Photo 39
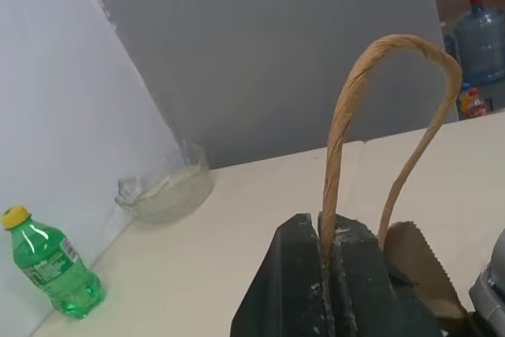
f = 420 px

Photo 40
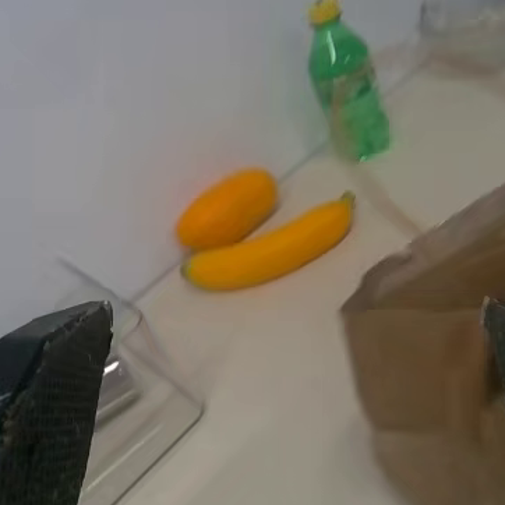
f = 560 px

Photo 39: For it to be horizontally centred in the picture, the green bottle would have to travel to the right.
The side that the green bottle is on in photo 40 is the right.
